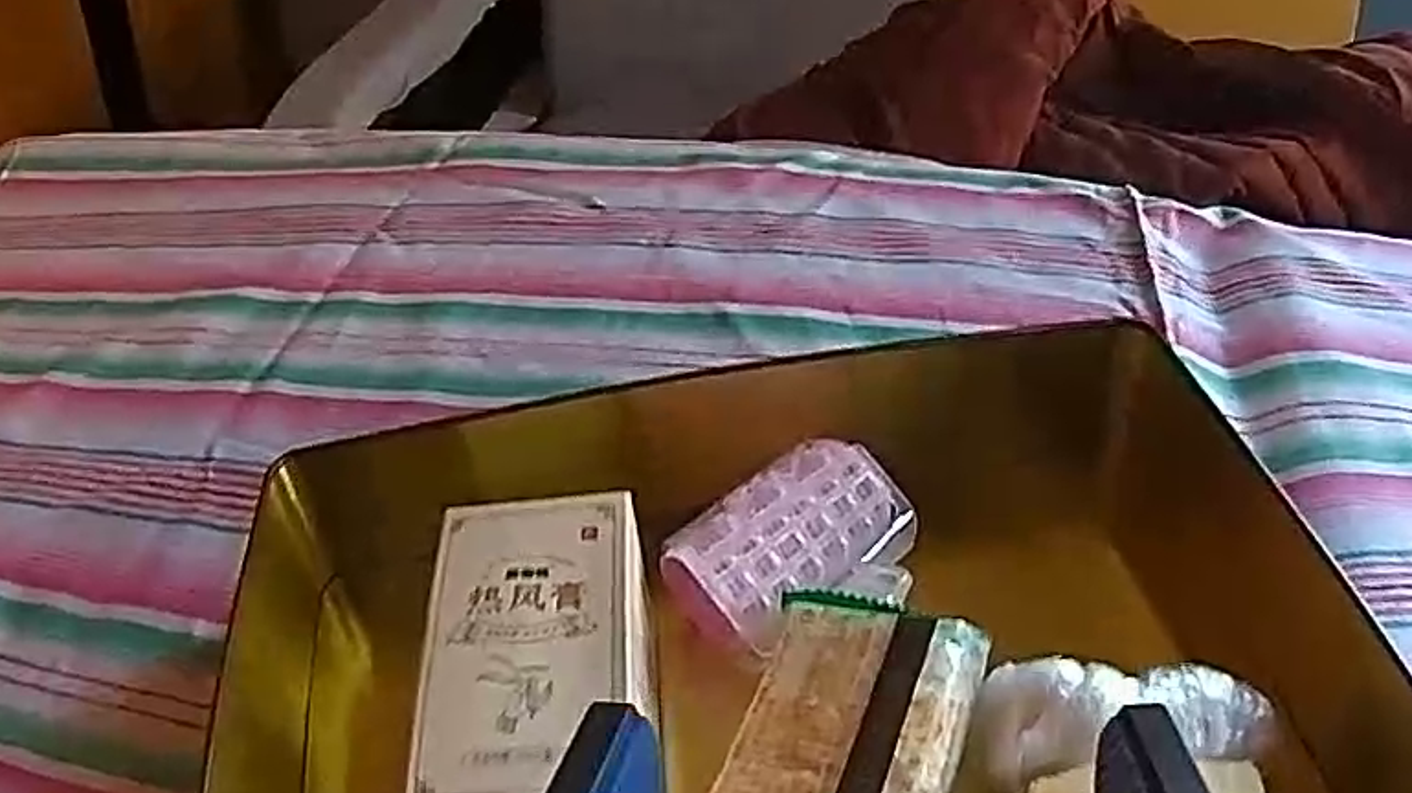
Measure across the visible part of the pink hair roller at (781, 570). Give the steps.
Physical size ≈ 6.9 cm
Endpoints: (699, 630), (897, 488)
Size in the image = √((897 - 699)² + (630 - 488)²) = 244 px
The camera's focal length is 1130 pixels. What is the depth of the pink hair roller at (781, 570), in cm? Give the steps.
Distance = focal length · physical size / size in the image = 1130 · 6.9 / 244 = 32.0 cm
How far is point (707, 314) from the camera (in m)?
0.434
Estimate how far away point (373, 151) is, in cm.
54.7
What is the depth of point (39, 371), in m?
0.408
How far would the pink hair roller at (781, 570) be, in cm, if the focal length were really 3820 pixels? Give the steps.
Distance = focal length · physical size / size in the image = 3820 · 6.9 / 244 = 108.0 cm
